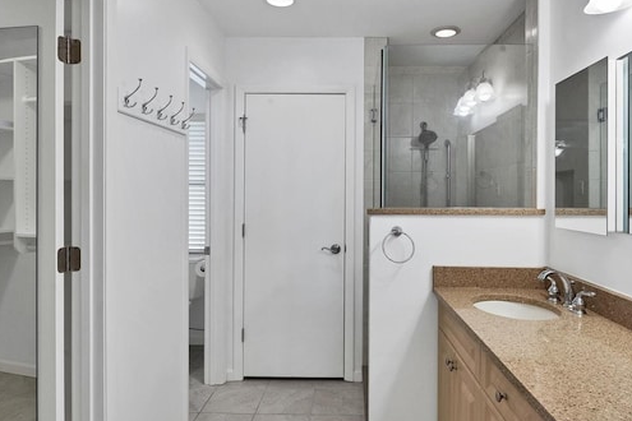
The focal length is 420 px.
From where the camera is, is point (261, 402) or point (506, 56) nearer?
point (506, 56)

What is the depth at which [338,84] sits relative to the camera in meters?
3.07

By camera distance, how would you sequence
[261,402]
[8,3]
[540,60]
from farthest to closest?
1. [261,402]
2. [540,60]
3. [8,3]

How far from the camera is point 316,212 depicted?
3122mm

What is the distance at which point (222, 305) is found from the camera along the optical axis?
10.3 feet

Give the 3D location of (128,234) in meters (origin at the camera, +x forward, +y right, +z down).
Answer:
(1.82, -0.78, 0.10)

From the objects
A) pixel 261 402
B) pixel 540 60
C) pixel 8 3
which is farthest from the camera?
pixel 261 402

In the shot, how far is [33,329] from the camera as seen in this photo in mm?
1600

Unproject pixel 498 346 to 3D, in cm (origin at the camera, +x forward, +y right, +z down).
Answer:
(128, 56, 42)

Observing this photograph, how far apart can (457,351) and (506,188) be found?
3.15 ft

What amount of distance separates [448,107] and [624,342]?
139 cm

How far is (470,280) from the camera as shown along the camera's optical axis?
2.10 meters

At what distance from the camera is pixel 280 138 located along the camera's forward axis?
3.12 meters

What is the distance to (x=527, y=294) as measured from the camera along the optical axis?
1971 millimetres

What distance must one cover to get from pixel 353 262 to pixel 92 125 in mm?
1988

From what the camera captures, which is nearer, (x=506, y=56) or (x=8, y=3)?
(x=8, y=3)

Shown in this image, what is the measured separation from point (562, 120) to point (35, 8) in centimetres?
219

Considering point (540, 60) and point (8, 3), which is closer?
point (8, 3)

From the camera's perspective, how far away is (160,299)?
2.14m

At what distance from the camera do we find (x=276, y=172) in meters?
3.13

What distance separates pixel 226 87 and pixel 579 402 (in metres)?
2.87

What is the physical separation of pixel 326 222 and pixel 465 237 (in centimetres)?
121

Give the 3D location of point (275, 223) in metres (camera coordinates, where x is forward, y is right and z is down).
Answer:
(3.15, -0.30, 0.10)
